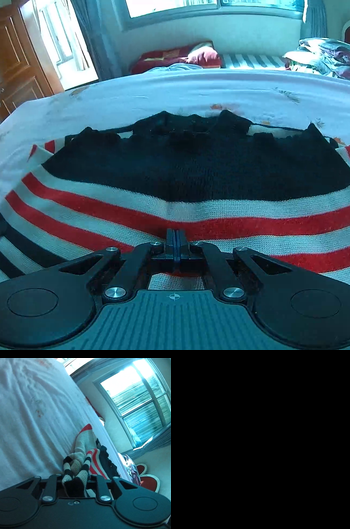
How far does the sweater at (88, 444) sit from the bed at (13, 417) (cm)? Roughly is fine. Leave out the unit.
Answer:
16
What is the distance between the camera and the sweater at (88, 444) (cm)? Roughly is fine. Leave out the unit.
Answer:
22
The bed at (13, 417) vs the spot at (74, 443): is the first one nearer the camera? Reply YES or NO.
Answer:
YES
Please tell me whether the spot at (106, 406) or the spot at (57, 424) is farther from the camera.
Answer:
spot at (106, 406)
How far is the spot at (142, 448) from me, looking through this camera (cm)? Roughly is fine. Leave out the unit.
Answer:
179
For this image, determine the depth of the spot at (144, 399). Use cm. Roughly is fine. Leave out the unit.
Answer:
158
